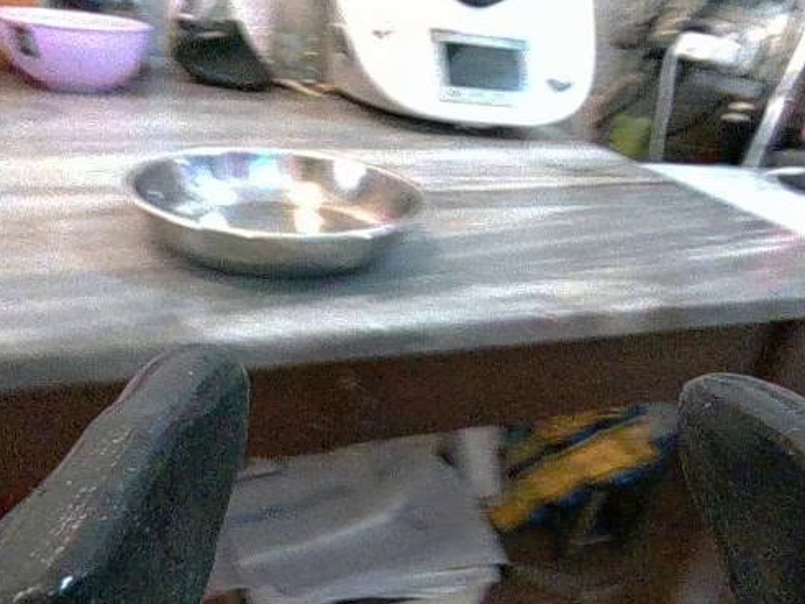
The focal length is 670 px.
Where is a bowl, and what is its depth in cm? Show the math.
Pixel: (246, 210)
Opposite edges: (140, 207), (411, 217)
Size in the image = √((411 − 140)² + (217 − 207)²) = 271 px
Physical size ≈ 13.9 cm
Depth = focal length × physical size / size in the image = 670 × 13.9 / 271 = 34.4 cm
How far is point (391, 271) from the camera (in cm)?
34.6
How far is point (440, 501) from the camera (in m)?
0.860
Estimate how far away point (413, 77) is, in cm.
66.0
